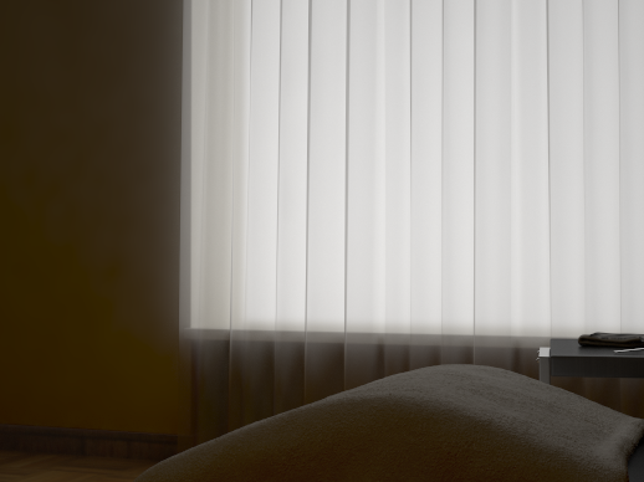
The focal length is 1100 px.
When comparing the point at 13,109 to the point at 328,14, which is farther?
the point at 13,109

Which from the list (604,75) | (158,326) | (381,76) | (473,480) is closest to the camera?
(473,480)

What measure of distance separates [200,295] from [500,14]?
1371mm

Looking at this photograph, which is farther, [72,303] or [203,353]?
[72,303]

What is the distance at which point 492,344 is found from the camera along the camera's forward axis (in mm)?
3446

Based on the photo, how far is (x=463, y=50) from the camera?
352cm

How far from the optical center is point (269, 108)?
3.75m

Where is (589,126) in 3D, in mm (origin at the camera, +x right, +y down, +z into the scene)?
(814, -350, 3346)

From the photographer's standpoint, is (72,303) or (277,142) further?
(72,303)

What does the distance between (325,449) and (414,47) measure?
2.12 metres

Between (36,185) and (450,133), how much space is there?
1.64 metres

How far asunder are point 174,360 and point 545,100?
5.21 feet

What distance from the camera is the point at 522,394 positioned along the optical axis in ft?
6.31

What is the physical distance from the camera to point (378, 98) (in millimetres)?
3627

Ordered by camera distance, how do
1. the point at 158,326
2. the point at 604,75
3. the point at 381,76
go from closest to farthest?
the point at 604,75
the point at 381,76
the point at 158,326

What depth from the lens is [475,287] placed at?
11.3 ft

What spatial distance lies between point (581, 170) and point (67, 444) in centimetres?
212

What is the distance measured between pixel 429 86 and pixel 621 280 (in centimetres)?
86

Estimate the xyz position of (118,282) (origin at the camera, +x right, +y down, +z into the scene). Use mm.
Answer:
(-747, 152, 4026)

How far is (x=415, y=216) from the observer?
353 centimetres

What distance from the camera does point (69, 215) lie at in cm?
411

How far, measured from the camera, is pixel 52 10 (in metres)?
4.15

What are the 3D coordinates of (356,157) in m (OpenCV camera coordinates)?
(0.11, -0.28, 3.60)
